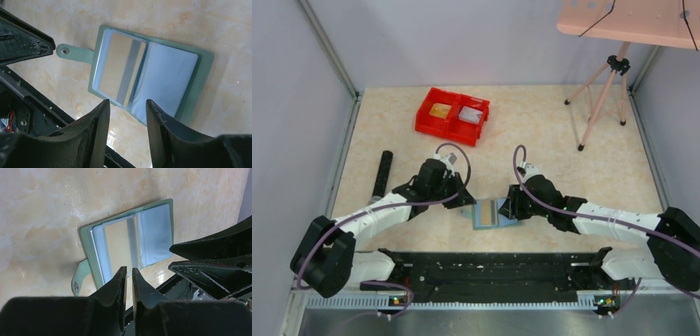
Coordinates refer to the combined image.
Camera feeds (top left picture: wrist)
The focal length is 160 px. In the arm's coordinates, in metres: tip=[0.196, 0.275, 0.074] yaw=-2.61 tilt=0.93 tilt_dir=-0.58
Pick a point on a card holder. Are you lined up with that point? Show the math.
Card holder: pixel (149, 75)
Spot straight below the gripper: (151, 94)
Gap right in the image ≈ -0.002 m
Gap up in the image ≈ 0.023 m
Image right, in the arm's axes = (cos(yaw), sin(yaw)) = (cos(-2.61), sin(-2.61)) = (-0.862, -0.507)
Image up, in the arm's axes = (-sin(yaw), cos(yaw)) = (0.507, -0.862)
Move = gap right * image right + gap up * image up = -0.002 * (-0.862, -0.507) + 0.023 * (0.507, -0.862) = (0.013, -0.019) m
Goal = tip + move = (0.196, 0.275) + (0.013, -0.019) = (0.209, 0.256) m
Length of the move = sqrt(0.013^2 + (-0.019)^2) = 0.023 m
Lined up (within 0.02 m)? 0.023 >= 0.02, so no
